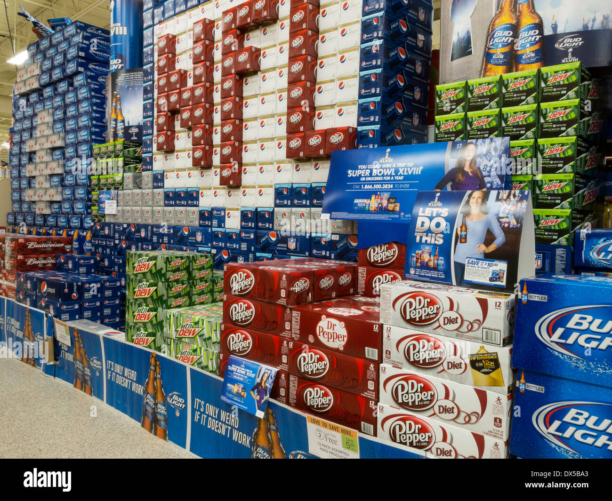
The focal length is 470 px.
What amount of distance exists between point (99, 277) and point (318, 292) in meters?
3.51

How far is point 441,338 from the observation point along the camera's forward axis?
71.2 inches

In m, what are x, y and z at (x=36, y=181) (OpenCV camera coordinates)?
(-4.47, -1.15, 7.75)

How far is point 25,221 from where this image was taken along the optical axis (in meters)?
8.12

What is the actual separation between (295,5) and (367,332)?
2.90m

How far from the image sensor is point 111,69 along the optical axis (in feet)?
19.7

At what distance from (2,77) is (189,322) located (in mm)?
19046

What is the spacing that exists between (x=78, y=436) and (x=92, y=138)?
4.67 m

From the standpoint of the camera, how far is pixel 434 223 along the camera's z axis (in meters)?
2.02

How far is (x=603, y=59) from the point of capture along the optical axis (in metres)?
2.48

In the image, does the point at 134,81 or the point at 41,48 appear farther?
the point at 41,48

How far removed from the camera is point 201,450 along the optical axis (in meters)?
2.80

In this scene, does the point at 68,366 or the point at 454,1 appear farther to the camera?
the point at 68,366

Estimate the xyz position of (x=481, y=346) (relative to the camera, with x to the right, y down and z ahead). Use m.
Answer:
(0.64, 0.35, 1.71)

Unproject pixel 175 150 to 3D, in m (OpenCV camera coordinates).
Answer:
(-1.41, -1.08, 5.05)

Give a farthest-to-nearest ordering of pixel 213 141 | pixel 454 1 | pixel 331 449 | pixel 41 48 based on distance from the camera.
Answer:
pixel 41 48
pixel 213 141
pixel 454 1
pixel 331 449

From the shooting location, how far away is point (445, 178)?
2.53 m

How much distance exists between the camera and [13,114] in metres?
8.54

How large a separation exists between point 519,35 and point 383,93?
2.90 feet

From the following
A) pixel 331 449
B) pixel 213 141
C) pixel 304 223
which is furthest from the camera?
pixel 213 141

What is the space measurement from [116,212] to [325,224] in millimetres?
3423

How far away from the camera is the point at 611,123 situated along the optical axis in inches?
106

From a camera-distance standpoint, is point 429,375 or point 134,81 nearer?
point 429,375
